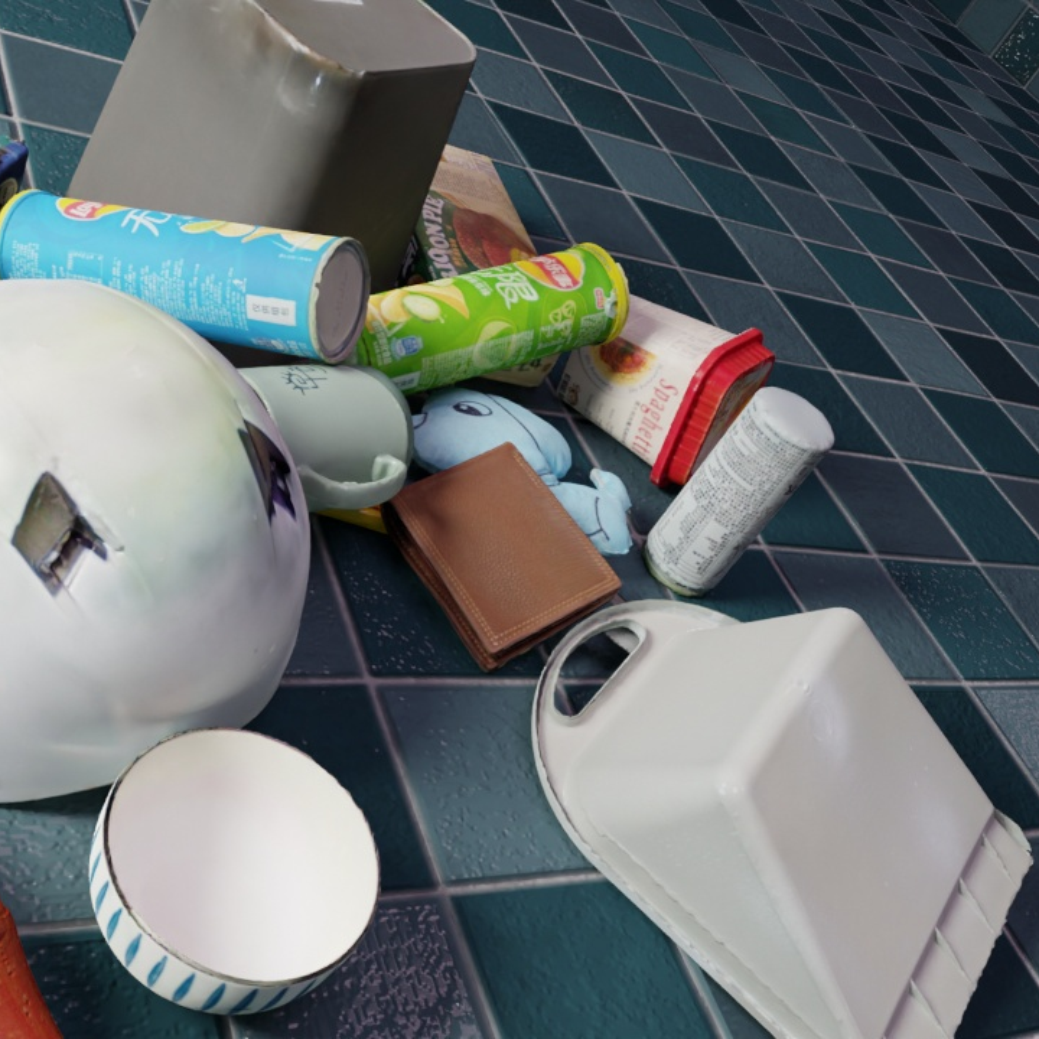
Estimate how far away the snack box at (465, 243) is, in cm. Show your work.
Edge pixels: (439, 162), (546, 378)
Physical size parallel to the image plane ~ 18.8 cm
Apparent size = sqrt((546 - 439)**2 + (378 - 162)**2) = 241 px
Focal length ~ 1320 px
Depth = focal length * physical size / apparent size = 1320 * 18.8 / 241 = 103.0 cm
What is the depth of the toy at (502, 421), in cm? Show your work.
Edge pixels: (413, 415), (630, 517)
Physical size parallel to the image plane ~ 15.7 cm
Apparent size = sqrt((630 - 413)**2 + (517 - 415)**2) = 240 px
Depth = focal length * physical size / apparent size = 1320 * 15.7 / 240 = 86.3 cm
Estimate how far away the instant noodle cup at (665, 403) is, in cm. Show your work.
Edge pixels: (755, 328), (637, 457)
Physical size parallel to the image plane ~ 13.0 cm
Apparent size = sqrt((755 - 637)**2 + (457 - 328)**2) = 175 px
Depth = focal length * physical size / apparent size = 1320 * 13.0 / 175 = 98.1 cm
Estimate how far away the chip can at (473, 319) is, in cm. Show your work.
Edge pixels: (352, 357), (628, 288)
Physical size parallel to the image plane ~ 18.8 cm
Apparent size = sqrt((628 - 352)**2 + (357 - 288)**2) = 284 px
Depth = focal length * physical size / apparent size = 1320 * 18.8 / 284 = 87.4 cm
